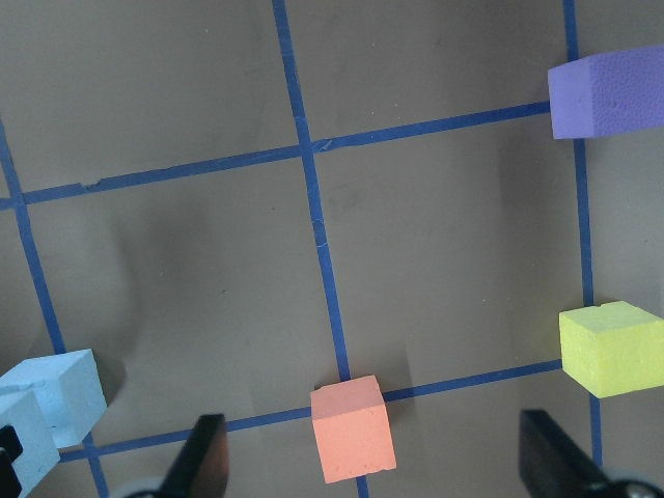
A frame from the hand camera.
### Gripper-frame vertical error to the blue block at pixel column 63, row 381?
Shift 7.1 centimeters down.

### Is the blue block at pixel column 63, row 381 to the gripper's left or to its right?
From what I can see, left.

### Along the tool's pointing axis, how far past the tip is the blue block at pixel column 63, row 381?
Around 21.4 centimeters to go.

